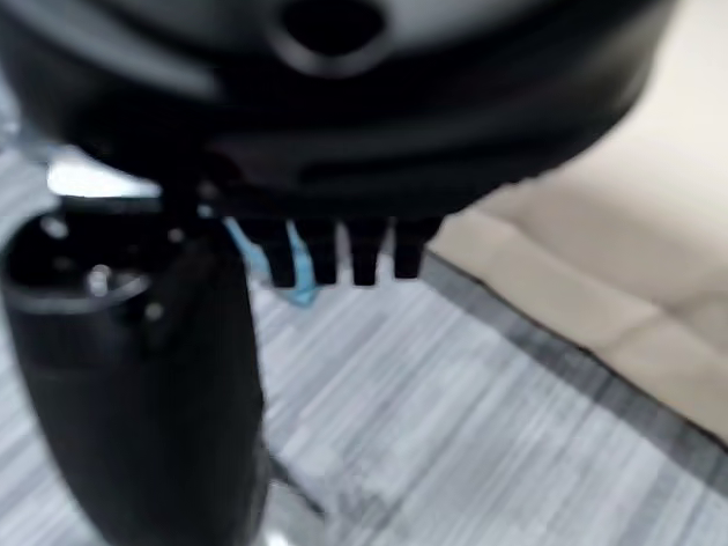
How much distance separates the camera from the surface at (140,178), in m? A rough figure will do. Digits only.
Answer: 0.06
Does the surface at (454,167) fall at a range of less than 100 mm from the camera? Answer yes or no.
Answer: Yes
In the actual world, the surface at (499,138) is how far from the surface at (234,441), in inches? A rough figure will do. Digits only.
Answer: 4
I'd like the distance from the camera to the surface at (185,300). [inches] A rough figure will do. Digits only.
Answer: 3
